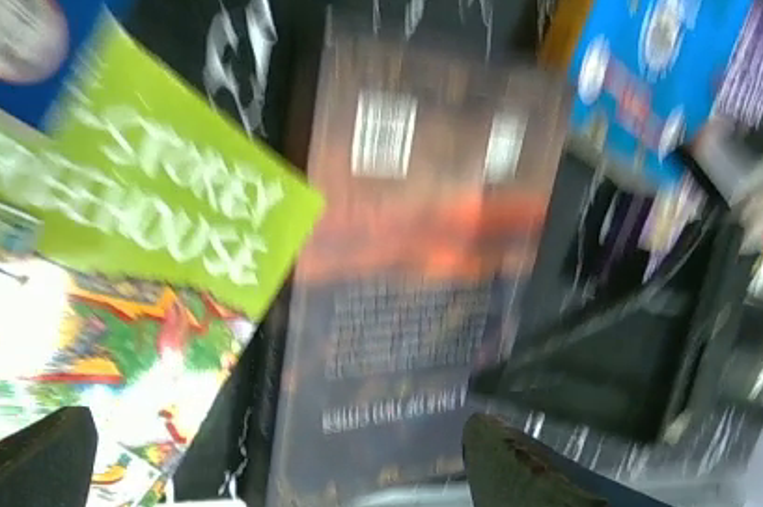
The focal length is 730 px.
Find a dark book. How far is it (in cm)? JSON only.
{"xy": [430, 146], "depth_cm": 30.3}
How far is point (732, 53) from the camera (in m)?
0.421
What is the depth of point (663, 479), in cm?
64.4
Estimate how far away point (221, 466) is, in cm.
32.2
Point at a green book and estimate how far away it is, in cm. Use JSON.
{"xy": [4, 282], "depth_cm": 21.2}
